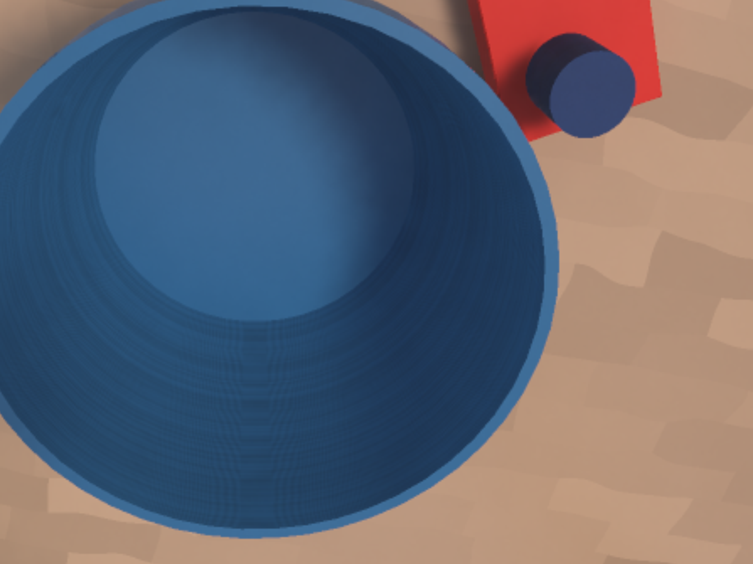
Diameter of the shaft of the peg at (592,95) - 2.6 cm
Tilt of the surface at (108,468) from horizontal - 89°
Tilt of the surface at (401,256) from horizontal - 70°
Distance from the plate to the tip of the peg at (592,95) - 2.7 cm
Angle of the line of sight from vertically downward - 26°
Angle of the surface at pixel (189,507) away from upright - 1°
